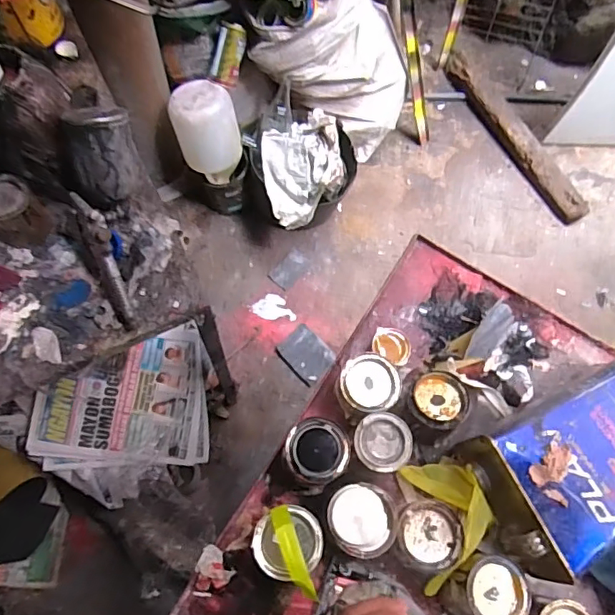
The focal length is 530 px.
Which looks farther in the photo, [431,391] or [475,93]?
[475,93]

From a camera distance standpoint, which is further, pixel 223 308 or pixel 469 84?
pixel 469 84

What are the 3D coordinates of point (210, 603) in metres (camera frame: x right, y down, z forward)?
(-0.109, 0.333, 0.592)

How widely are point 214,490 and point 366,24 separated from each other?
4.167ft

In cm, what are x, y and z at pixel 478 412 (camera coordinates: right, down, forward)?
(22.6, 13.8, 69.4)

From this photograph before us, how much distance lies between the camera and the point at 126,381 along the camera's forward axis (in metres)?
1.117

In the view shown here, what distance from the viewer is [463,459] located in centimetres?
65.5

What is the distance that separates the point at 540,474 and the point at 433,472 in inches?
5.10

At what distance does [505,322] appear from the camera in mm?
728

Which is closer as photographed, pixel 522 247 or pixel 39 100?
pixel 39 100

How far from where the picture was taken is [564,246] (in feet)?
5.345

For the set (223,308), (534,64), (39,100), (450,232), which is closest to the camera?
(39,100)

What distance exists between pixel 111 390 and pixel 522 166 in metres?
1.396

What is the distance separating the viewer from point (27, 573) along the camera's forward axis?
1215 millimetres

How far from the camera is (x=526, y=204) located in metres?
1.670

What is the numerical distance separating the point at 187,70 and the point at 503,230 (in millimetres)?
1027

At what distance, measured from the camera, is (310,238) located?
1580 millimetres

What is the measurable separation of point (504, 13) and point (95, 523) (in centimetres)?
198.3

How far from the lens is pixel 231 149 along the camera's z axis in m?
1.380

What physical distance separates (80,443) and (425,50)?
1.697 metres

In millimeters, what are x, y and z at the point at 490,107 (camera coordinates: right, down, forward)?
(601, -655, 1728)

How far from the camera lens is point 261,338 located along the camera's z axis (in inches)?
57.44

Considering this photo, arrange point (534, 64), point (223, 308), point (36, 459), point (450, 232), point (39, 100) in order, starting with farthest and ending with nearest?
point (534, 64) → point (450, 232) → point (223, 308) → point (36, 459) → point (39, 100)
